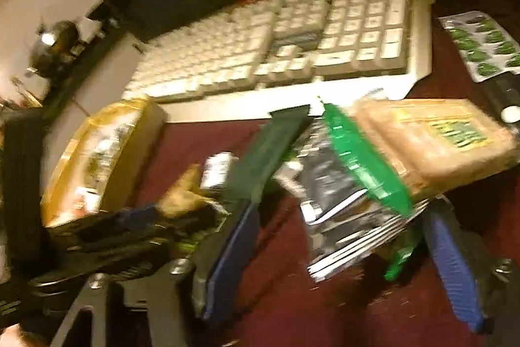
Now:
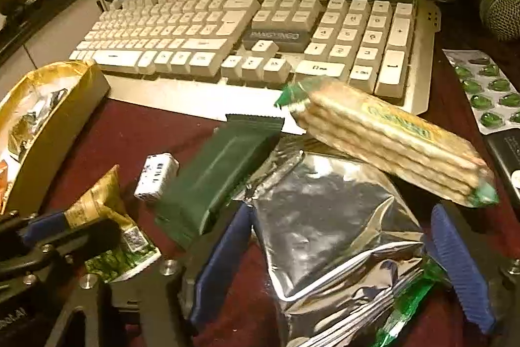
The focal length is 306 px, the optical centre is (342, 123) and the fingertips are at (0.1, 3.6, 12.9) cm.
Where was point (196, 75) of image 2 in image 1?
[238, 87]
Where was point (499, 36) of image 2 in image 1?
out of view
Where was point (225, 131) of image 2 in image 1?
[269, 124]
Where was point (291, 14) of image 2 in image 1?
[305, 18]
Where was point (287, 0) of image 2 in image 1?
[300, 7]
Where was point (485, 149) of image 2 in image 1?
[481, 96]
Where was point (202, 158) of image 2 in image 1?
[253, 148]
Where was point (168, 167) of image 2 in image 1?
[229, 162]
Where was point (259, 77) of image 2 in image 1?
[288, 76]
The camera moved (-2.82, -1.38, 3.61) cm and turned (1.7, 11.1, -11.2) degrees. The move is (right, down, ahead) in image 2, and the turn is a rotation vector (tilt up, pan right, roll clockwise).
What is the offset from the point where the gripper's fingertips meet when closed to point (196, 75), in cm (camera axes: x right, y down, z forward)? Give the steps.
Match in image 1: (238, 87)
Lens distortion: too large to triangulate
Depth by eye: about 24.2 cm
Right of the camera: about -12.7 cm
Down from the camera: about -4.2 cm
Offset = (right, down, depth) - fingertips = (-12.7, -4.2, 24.2) - (0.1, 3.6, 12.9) = (-12.8, -7.8, 11.3) cm
Between the fingers? no
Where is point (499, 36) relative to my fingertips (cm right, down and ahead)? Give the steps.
Match in image 1: out of view, so can't triangulate
Depth by eye: about 24.7 cm
Right of the camera: about 14.6 cm
Down from the camera: about -8.1 cm
Offset = (right, down, depth) - fingertips = (14.6, -8.1, 24.7) - (0.1, 3.6, 12.9) = (14.5, -11.7, 11.8) cm
Between the fingers? no
